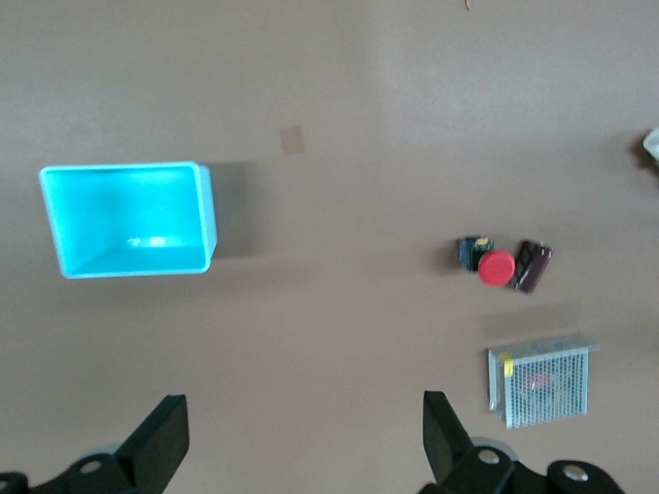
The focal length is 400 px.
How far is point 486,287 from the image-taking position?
0.50 meters

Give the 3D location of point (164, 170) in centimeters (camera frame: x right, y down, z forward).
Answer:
(-18.3, -8.8, 43.2)

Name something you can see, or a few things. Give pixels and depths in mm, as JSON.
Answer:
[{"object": "button", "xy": [494, 267], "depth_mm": 412}]

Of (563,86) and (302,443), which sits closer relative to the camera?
(563,86)

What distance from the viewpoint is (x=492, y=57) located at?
0.43 m

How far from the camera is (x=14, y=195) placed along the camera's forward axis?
16.98 inches

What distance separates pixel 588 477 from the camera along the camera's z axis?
92mm

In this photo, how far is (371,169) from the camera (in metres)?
0.45

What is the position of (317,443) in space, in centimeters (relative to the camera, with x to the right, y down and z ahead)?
(-2.1, 26.4, 54.7)

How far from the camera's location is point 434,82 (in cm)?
42.9

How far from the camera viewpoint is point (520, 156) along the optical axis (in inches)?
18.01

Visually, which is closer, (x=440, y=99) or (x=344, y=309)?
(x=440, y=99)

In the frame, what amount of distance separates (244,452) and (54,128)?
45.8cm

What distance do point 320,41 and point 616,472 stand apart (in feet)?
2.40

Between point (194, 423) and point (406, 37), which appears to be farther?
point (194, 423)

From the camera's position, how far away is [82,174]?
1.349ft

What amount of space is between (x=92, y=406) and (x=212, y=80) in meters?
0.43

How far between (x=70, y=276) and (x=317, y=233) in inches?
10.07
